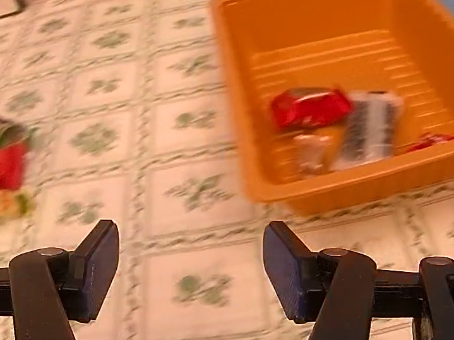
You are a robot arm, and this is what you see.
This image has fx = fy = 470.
[request] Which one is physically more compact, the orange basket at (372,28) or the red candy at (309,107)?
[reply] the red candy
[request] Say whether the orange basket at (372,28) appears up or down from the red candy in the image.
[reply] up
[request] Should the orange basket at (372,28) be moved right or left so that it lands in the horizontal middle of the photo?
[reply] left
